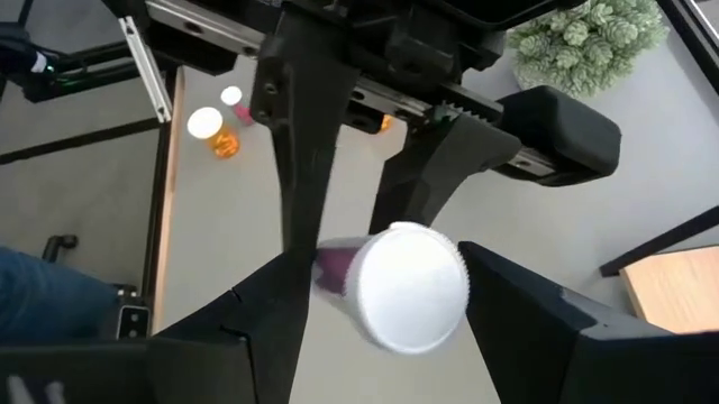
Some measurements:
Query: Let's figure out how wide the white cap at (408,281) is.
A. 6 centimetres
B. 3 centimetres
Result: B
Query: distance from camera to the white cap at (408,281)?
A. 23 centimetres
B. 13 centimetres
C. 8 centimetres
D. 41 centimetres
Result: C
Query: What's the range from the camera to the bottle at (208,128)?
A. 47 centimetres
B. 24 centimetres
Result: A
